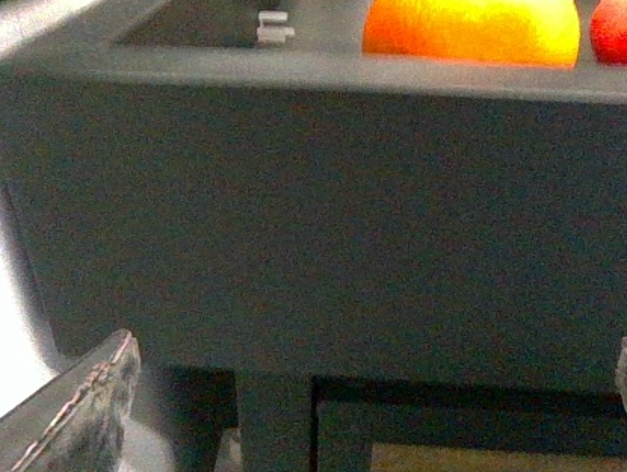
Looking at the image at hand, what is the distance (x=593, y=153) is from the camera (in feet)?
0.511

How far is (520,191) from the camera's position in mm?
163

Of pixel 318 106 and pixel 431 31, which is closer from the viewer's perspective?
pixel 318 106

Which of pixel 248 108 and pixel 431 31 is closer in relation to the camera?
pixel 248 108

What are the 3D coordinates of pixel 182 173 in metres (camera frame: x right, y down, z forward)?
(-0.036, -0.017, 0.167)

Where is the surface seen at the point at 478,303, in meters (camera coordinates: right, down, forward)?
(0.050, 0.020, 0.182)

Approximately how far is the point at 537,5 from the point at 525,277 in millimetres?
110

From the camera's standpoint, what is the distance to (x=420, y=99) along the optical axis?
0.501 ft

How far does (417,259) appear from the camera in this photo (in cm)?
17.6

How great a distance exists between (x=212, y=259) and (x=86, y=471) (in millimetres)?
100

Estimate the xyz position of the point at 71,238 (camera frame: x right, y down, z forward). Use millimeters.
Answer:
(-72, 1, 181)

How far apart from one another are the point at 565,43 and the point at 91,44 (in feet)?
0.572

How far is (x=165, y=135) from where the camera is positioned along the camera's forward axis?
0.529 ft

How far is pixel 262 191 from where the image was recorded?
0.168 meters

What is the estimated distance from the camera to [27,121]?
6.40 inches

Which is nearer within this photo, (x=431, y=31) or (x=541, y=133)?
(x=541, y=133)

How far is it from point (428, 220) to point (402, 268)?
0.058ft

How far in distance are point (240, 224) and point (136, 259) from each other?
35 millimetres

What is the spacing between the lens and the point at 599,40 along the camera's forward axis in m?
0.276

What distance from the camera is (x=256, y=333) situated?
0.194 metres

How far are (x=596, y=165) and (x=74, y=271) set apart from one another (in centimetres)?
15.5
